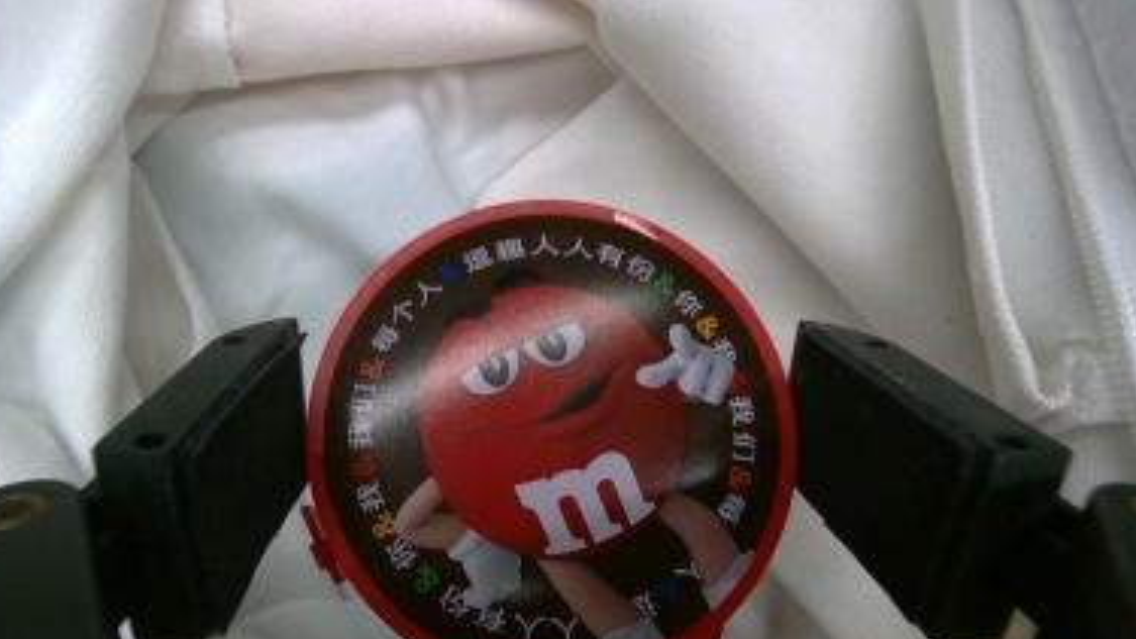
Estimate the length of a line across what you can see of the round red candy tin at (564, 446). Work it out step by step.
Actual size ≈ 6.2 cm
Edge pixels: (309, 439), (794, 453)
Size in the image = sqrt((794 - 309)^2 + (453 - 439)^2) = 485 px
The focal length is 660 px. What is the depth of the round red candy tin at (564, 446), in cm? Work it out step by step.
Depth = focal length * actual size / size in the image = 660 * 6.2 / 485 = 8.4 cm
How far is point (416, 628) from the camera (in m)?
0.080
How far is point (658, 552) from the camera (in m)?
0.081
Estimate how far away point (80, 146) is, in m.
0.126
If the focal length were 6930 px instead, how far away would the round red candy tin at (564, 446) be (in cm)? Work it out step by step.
Depth = focal length * actual size / size in the image = 6930 * 6.2 / 485 = 88.6 cm
